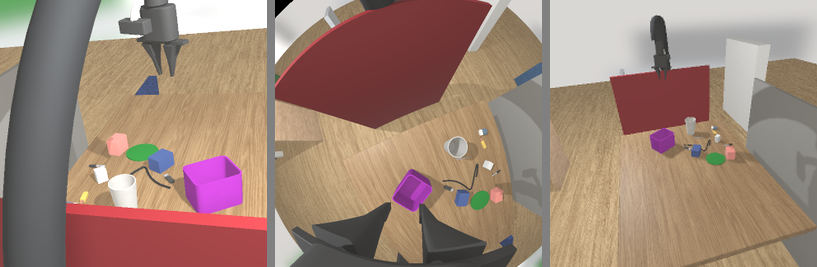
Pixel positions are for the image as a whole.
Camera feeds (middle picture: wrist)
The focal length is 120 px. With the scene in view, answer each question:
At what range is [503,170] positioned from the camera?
1.388 feet

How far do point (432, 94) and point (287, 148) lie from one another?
2476mm

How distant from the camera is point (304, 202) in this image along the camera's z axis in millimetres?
1264

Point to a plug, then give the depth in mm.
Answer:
(448, 188), 432 mm

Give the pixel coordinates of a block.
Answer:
(461,197)

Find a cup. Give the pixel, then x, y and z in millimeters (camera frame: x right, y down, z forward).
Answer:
(456, 146), at (184, 50, 433)

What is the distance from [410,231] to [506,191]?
0.531 meters

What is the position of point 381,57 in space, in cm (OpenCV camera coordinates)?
(-9.5, -25.7, 34.3)

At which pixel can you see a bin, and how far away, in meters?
(412, 190), 0.447 meters

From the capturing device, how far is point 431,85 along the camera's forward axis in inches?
28.94

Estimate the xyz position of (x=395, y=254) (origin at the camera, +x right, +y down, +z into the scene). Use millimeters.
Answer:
(-257, 1742, 1100)

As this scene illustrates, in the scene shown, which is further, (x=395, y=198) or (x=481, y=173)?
(x=481, y=173)

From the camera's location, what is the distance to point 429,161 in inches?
17.89

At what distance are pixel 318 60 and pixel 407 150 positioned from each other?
1.431ft

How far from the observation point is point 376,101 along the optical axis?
0.660 metres

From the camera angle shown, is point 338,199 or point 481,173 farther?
point 338,199

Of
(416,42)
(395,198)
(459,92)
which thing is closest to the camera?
(416,42)

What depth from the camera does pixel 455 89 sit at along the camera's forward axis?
3.981 feet

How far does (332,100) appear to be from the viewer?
43.6 cm

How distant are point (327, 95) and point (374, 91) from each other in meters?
0.227

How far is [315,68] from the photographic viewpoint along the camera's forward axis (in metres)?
0.238
